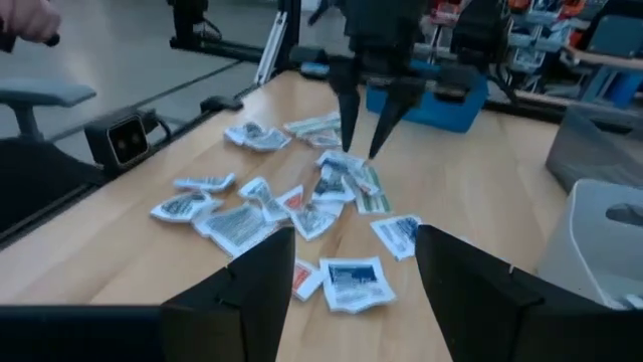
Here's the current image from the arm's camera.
Prompt: Along the gripper's pointing direction, would the small white packet at (358,291) lie beyond a 20 cm advance?
A. No
B. Yes
Response: A

Prompt: how far in front of the tool tip is the red-printed white packet at (308,276), along the approach
A. 23.3 cm
B. 10.8 cm
C. 50.4 cm
D. 5.0 cm
Response: B

Prompt: To line the tool tip up with the white bin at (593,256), do you move up or down in the image?
A. up
B. down
Response: B

Prompt: Measure the sideways offset of the red-printed white packet at (308,276) from the jaws.
A. right 2.2 cm
B. left 2.2 cm
Response: B

Prompt: how do i move the hand so it points straight at the small white packet at (358,291), left/right and up/down
A. right 1.5 cm, down 10.4 cm
B. right 1.5 cm, up 10.4 cm
Response: A

Prompt: Vertically, in the tool's frame, how far is it from the tool tip's line to the red-printed white packet at (308,276)?
A. up 9.6 cm
B. down 9.6 cm
Response: B

Prompt: What's the horizontal offset of the white bin from the tool tip in this view?
A. left 22.1 cm
B. right 22.1 cm
Response: B

